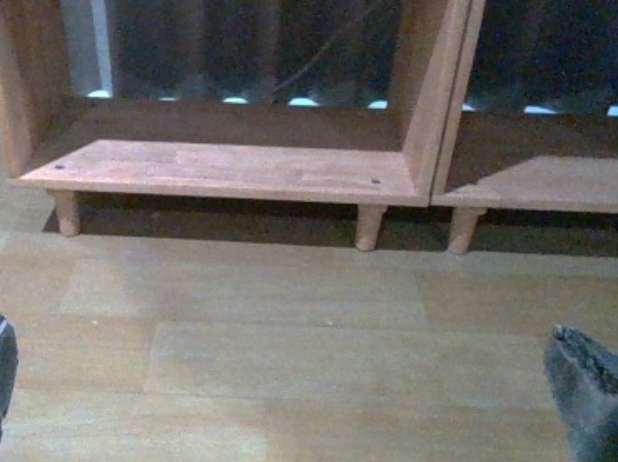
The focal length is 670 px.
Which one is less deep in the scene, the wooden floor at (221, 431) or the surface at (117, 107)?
The wooden floor at (221, 431) is closer to the camera.
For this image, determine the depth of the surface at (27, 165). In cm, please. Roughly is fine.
Depth: 93 cm.
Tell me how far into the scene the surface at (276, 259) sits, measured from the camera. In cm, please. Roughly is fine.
Close to 101 cm.
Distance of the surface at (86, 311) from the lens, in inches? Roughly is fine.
The depth is 35 in.
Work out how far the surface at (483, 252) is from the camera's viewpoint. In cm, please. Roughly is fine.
Close to 106 cm.
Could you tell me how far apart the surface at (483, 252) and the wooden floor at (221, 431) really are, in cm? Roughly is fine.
Just about 52 cm.
